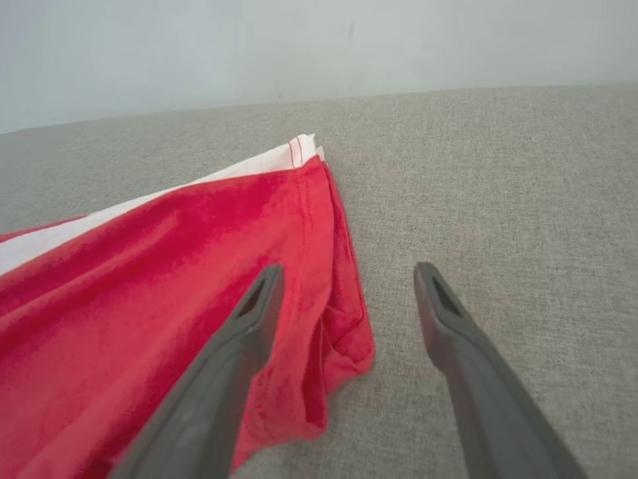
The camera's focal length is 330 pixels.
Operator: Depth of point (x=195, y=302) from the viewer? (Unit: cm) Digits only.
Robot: 16.0
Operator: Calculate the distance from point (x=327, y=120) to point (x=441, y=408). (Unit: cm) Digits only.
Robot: 22.8
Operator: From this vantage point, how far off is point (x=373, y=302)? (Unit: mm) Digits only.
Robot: 144
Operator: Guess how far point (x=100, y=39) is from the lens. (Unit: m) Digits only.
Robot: 0.496
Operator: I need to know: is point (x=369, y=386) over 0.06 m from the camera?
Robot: Yes
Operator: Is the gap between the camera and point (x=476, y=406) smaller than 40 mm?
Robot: No
